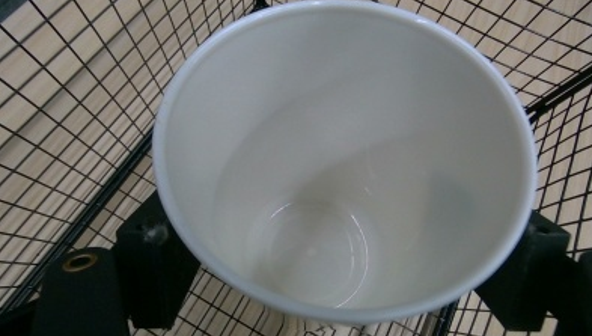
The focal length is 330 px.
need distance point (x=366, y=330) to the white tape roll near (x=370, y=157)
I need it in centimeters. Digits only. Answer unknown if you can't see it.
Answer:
unknown
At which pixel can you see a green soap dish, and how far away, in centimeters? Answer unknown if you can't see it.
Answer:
unknown
